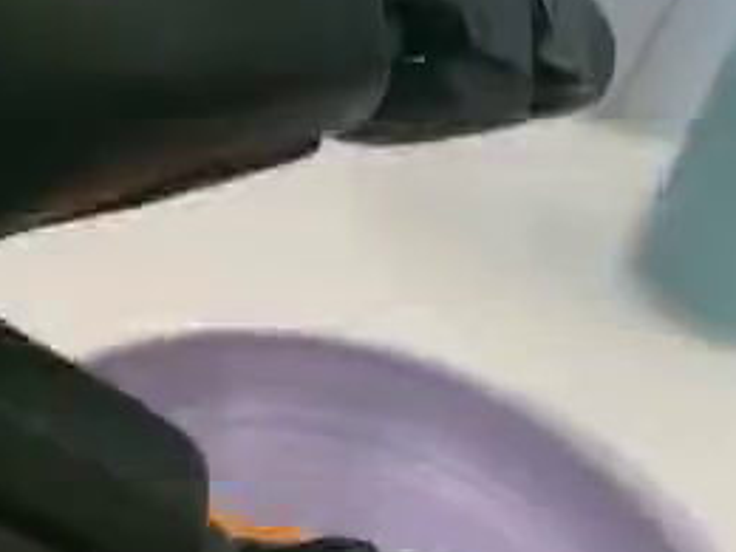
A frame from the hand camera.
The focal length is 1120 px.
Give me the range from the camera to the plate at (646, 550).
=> Looks like 272 millimeters.
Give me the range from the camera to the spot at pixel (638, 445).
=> Looks like 332 millimeters.
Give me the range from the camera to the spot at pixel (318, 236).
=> Looks like 379 millimeters.
